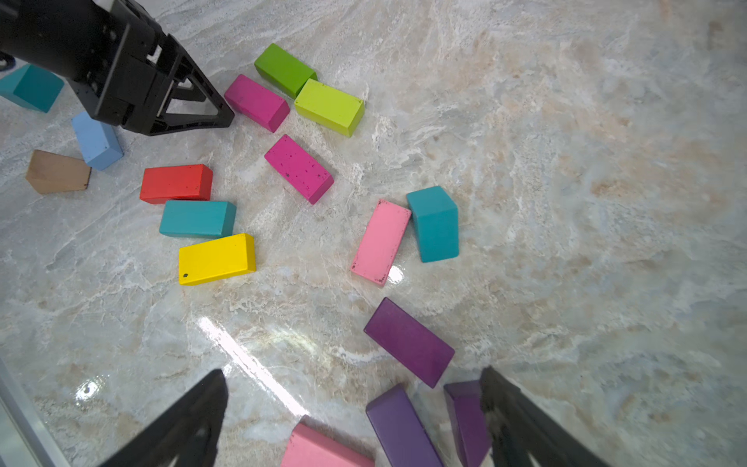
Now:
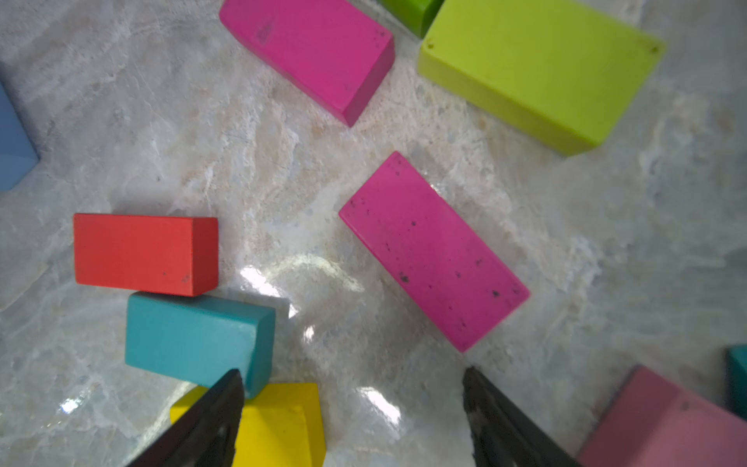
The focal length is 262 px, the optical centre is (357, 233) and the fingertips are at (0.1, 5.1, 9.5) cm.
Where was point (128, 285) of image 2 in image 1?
[168, 195]
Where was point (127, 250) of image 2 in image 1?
[169, 180]
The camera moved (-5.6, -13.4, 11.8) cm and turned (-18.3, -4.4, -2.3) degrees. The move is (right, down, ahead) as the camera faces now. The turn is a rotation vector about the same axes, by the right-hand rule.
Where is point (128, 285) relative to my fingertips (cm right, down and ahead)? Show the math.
In image 1: (168, 195)
Lens distortion: small
With the camera's turn undone = (168, 195) rotated by (18.3, 4.4, 2.3) degrees = (183, 99)
Disparity in y = 99 − 285 = -186 px
Pixels from centre = 99 − 233 = -134 px
Depth = (focal length × move down − pixels from centre × move ahead) / disparity = (262 × (-13.4) − (-134) × 11.8) / (-186) = (-3510.8 − (-1581.2)) / (-186) = -1929.6 / (-186) = 10.4 cm
Right of the camera ≈ -9.1 cm
Down from the camera ≈ 1.9 cm
From the fingertips = (right, down, depth) − fingertips = (-9.1, 1.9, 10.4) − (0.1, 5.1, 9.5) = (-9.2, -3.2, 0.9) cm
Is that point where the fingertips would close? no
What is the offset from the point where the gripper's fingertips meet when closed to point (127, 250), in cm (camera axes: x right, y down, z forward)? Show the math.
In image 1: (169, 180)
Lens distortion: small
With the camera's turn undone = (169, 180) rotated by (18.3, 4.4, 2.3) degrees = (181, 81)
Disparity in y = 81 − 250 = -169 px
Pixels from centre = 81 − 233 = -152 px
Depth = (focal length × move down − pixels from centre × move ahead) / disparity = (262 × (-13.4) − (-152) × 11.8) / (-169) = (-3510.8 − (-1793.6)) / (-169) = -1717.2 / (-169) = 10.2 cm
Right of the camera = (x − centre x) × depth / focal length = (127 − 357) × 10.2 / 262 = -9.0 cm
Down from the camera = (y − centre y) × depth / focal length = (250 − 233) × 10.2 / 262 = 0.7 cm
From the fingertips = (right, down, depth) − fingertips = (-9.0, 0.7, 10.2) − (0.1, 5.1, 9.5) = (-9.1, -4.4, 0.7) cm
Is that point where the fingertips would close? no
